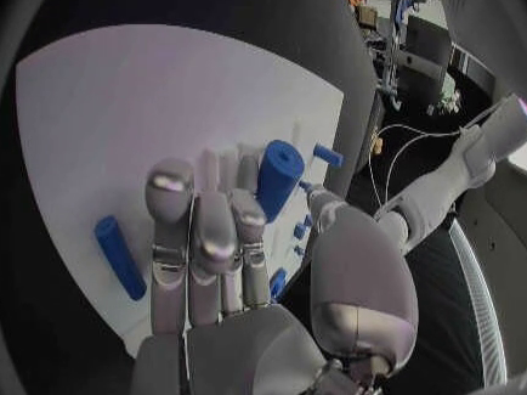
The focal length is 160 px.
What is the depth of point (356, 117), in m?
0.401
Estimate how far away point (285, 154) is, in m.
0.138
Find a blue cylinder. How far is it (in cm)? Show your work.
Pixel: (278, 175)
Edges: (259, 171), (291, 190)
Size in the image = √((291 - 259)² + (190 - 171)²) = 37 px
True size ≈ 3.0 cm
Distance from the camera = focal length · true size / size in the image = 160 · 3.0 / 37 = 13.0 cm
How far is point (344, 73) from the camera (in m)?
0.245
